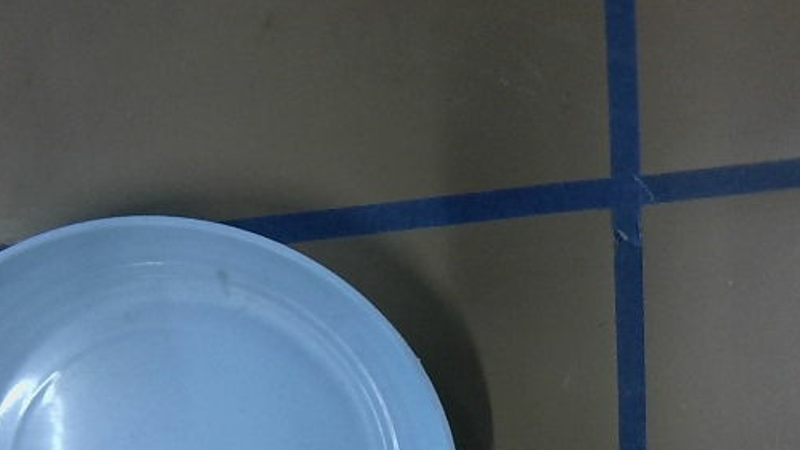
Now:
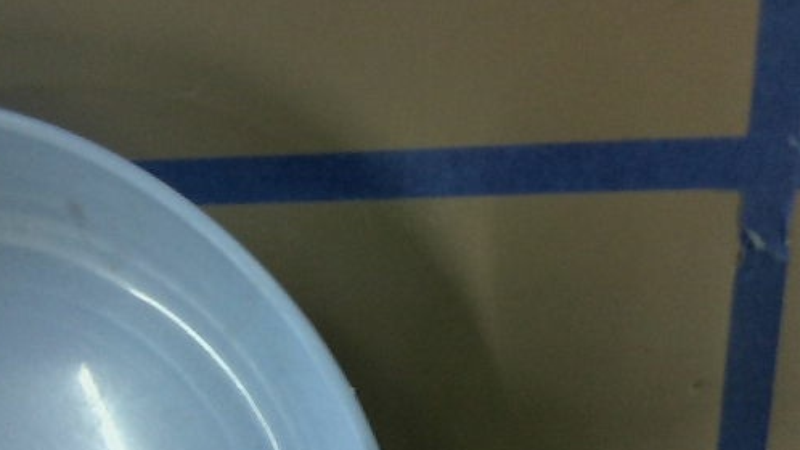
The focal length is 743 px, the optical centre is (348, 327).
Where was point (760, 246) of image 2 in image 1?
[626, 239]
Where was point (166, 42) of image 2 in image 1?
[265, 145]
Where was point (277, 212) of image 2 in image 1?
[340, 244]
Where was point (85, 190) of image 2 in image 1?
[235, 238]
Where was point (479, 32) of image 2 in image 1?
[455, 129]
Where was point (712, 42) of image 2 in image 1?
[585, 127]
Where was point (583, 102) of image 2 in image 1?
[518, 164]
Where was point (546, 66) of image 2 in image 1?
[496, 146]
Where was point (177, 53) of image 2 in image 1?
[272, 151]
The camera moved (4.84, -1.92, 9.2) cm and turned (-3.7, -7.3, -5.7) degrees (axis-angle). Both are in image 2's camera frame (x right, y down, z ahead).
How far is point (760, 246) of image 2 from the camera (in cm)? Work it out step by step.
In image 1: (626, 239)
Lens distortion: small
With the camera's turn undone = (626, 239) rotated by (3.7, 7.3, 5.7) degrees = (754, 218)
Parallax in y = 218 − 246 = -28 px
Pixels from centre = 218 − 327 = -109 px
Depth = (focal length × move down − pixels from centre × move ahead) / parallax = (743 × (-1.92) − (-109) × 9.2) / (-28) = (-1426.56 − (-1002.8)) / (-28) = -423.76 / (-28) = 15.1 cm
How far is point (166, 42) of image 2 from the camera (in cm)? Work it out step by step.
In image 1: (265, 145)
Lens distortion: small
With the camera's turn undone = (265, 145) rotated by (3.7, 7.3, 5.7) degrees = (380, 91)
Parallax in x = 380 − 166 = 214 px
Pixels from centre = 380 − 348 = 32 px
Depth = (focal length × move right − pixels from centre × move ahead) / parallax = (743 × 4.84 − 32 × 9.2) / 214 = (3596.12 − 294.4) / 214 = 3301.72 / 214 = 15.4 cm
